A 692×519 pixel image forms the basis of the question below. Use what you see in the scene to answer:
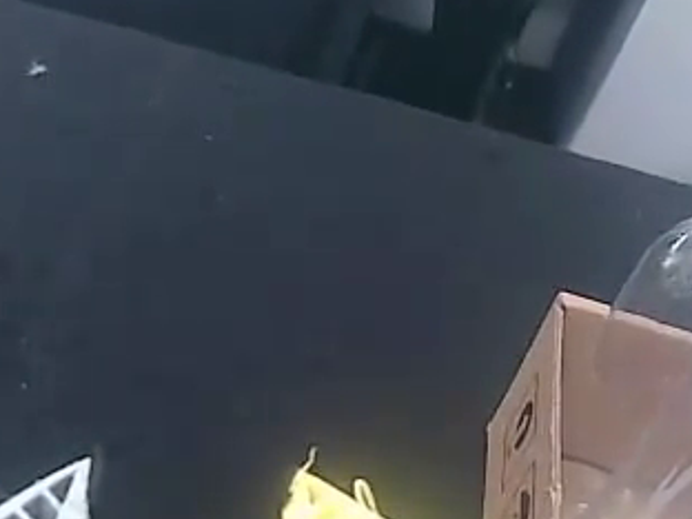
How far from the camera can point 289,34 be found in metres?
0.792

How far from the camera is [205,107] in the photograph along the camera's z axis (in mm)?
412

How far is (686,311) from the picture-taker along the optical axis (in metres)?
0.238

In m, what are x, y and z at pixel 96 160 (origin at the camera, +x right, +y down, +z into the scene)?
(-0.091, -0.037, 0.364)

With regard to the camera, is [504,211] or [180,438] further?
[504,211]

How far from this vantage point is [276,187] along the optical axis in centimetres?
38.0

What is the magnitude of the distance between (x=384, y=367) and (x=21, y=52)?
21.2 centimetres

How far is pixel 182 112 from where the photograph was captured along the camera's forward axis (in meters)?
0.405

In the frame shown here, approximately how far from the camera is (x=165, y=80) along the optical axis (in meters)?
0.421

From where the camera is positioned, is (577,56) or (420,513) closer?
(420,513)

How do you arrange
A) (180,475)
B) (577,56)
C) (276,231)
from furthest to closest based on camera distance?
(577,56) → (276,231) → (180,475)

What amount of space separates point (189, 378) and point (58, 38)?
20.5 centimetres

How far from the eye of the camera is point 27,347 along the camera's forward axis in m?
0.280

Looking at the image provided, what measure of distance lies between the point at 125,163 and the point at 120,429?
133 mm

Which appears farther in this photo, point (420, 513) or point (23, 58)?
point (23, 58)

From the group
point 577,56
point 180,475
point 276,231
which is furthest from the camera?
point 577,56

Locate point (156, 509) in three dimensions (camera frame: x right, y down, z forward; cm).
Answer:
(-4.7, 6.3, 24.7)

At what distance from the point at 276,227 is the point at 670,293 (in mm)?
155

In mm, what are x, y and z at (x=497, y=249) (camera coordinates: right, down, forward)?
(56, -3, 387)

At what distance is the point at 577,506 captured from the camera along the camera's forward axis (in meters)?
0.280

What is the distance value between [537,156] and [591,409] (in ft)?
0.616

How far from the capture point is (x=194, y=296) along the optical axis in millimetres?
317
